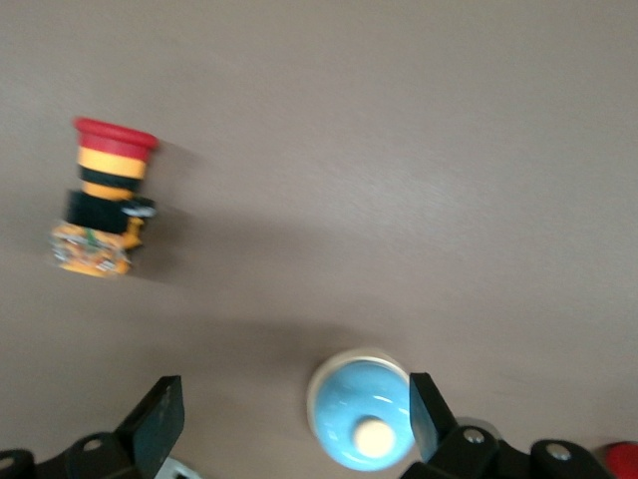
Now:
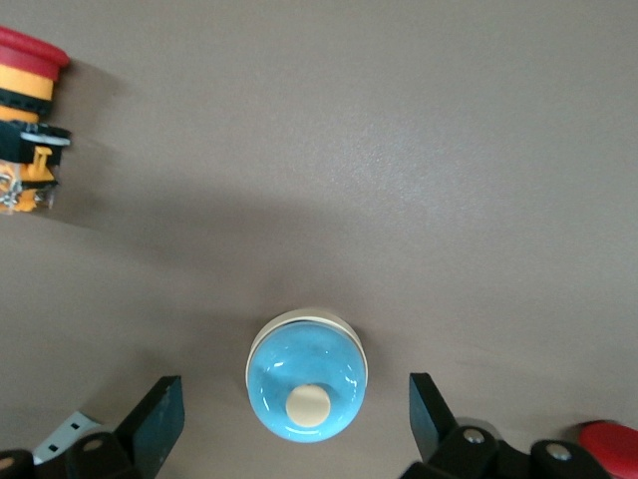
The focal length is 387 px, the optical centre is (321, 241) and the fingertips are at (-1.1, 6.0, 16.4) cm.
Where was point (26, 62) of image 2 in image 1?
[127, 150]
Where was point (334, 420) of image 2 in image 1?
[396, 448]
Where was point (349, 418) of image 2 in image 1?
[408, 445]
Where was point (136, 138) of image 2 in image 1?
[210, 204]
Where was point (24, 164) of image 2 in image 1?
[120, 233]
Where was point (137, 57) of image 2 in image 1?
[211, 135]
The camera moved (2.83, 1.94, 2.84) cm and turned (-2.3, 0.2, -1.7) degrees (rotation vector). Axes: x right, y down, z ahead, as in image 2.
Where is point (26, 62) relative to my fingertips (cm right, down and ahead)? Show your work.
Same point in image 1: (127, 150)
Lens distortion: small
Without the rotation = (127, 150) rotated by (2.3, -0.2, 1.7) degrees = (126, 127)
Shift in x = 126 - 26 = 100 px
Pixels from centre = 126 - 321 = -195 px
Depth = (focal length * move right - pixels from centre * move ahead) / shift = (387 * 2.83 - (-195) * 2.84) / 100 = (1095.21 - (-553.8)) / 100 = 1649.01 / 100 = 16.5 cm
Right of the camera = (x - centre x) * depth / focal length = (26 - 321) * 16.5 / 387 = -12.6 cm
Down from the camera = (y - centre y) * depth / focal length = (62 - 241) * 16.5 / 387 = -7.6 cm
From the fingertips = (right, down, depth) - fingertips = (-12.6, -7.6, 16.5) - (-1.1, 6.0, 16.4) = (-11.5, -13.6, 0.1) cm
Between the fingers? no
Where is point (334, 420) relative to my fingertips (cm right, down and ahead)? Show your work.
Same point in image 1: (396, 448)
Lens distortion: small
Without the rotation = (396, 448) rotated by (2.3, -0.2, 1.7) degrees = (387, 430)
Shift in x = 387 - 334 = 53 px
Pixels from centre = 387 - 321 = 66 px
Depth = (focal length * move right - pixels from centre * move ahead) / shift = (387 * 2.83 - 66 * 2.84) / 53 = (1095.21 - 187.44) / 53 = 907.77 / 53 = 17.1 cm
Right of the camera = (x - centre x) * depth / focal length = (334 - 321) * 17.1 / 387 = 0.6 cm
Down from the camera = (y - centre y) * depth / focal length = (420 - 241) * 17.1 / 387 = 7.9 cm
From the fingertips = (right, down, depth) - fingertips = (0.6, 7.9, 17.1) - (-1.1, 6.0, 16.4) = (1.7, 1.9, 0.7) cm
Between the fingers? no
